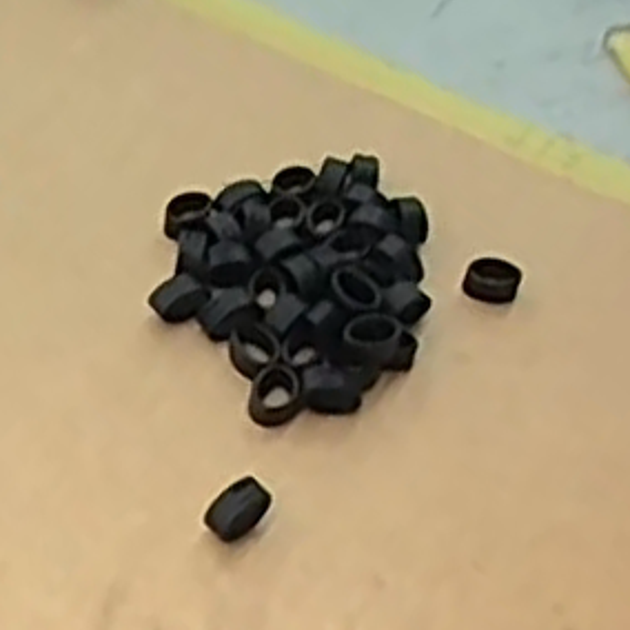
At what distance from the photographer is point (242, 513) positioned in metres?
0.406

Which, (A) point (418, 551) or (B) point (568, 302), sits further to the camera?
(B) point (568, 302)

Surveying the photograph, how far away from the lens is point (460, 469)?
44.7 centimetres

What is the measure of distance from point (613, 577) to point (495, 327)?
105mm

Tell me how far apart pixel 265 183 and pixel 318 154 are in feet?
0.097

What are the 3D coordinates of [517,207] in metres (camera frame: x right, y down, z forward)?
(0.079, -0.042, 0.524)

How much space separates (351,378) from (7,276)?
130 millimetres

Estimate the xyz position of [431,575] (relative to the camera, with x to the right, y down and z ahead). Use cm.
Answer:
(3.6, 8.1, 41.9)

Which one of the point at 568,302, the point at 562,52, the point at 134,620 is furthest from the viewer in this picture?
the point at 562,52

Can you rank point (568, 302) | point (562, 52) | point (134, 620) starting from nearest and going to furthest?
point (134, 620), point (568, 302), point (562, 52)

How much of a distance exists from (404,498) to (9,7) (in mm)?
290

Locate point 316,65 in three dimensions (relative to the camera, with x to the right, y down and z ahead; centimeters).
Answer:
(0.0, -10.9, 58.1)

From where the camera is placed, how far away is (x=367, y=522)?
42.8 cm

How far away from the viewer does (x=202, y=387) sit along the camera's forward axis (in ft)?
1.480

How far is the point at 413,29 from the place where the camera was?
648 millimetres

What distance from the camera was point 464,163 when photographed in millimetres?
539

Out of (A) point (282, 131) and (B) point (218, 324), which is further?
(A) point (282, 131)

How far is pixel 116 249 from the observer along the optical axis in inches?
19.42

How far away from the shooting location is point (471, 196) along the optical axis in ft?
1.704

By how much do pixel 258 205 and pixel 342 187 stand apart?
0.037 meters

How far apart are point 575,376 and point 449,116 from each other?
5.75 inches

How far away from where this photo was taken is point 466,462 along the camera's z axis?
0.449 meters

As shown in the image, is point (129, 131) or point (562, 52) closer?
point (129, 131)
